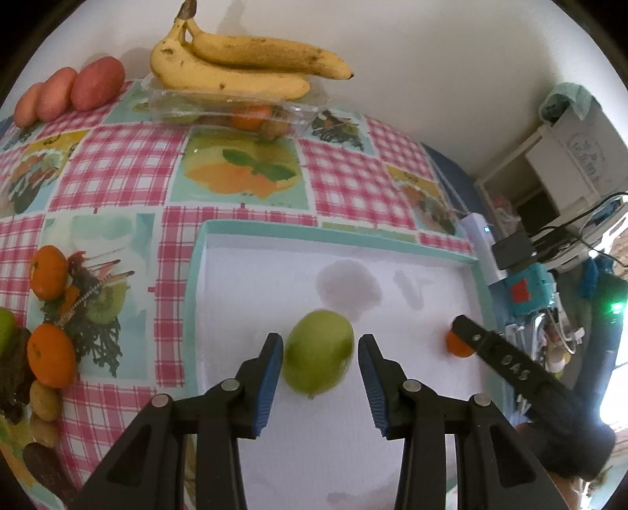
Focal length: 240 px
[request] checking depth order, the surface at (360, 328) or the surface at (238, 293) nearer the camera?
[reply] The surface at (238, 293) is closer.
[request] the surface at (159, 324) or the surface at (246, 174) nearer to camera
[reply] Closer: the surface at (159, 324)
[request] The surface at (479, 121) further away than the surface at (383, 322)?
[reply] Yes.
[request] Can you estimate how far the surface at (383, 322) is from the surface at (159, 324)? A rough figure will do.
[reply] I'd say 17 cm.
